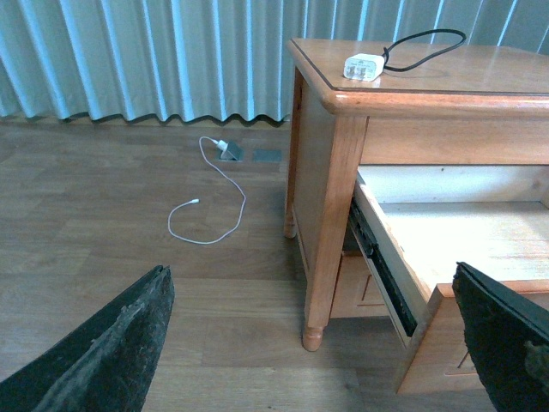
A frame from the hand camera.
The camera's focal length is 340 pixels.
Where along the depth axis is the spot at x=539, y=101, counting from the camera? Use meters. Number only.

0.388

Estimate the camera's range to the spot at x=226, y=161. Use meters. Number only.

1.395

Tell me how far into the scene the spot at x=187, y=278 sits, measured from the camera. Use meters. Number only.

0.843

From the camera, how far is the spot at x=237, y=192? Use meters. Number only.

1.192

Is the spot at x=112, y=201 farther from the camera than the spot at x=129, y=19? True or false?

false

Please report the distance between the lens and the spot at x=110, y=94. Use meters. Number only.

1.669

